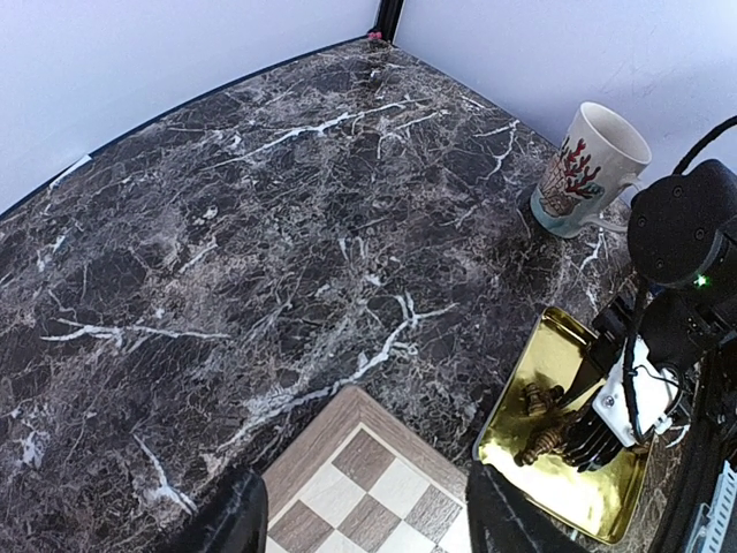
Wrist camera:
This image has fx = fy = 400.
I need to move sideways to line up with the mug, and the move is 22.0 cm right.
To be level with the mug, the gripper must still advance 28.7 cm.
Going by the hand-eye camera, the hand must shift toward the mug up.
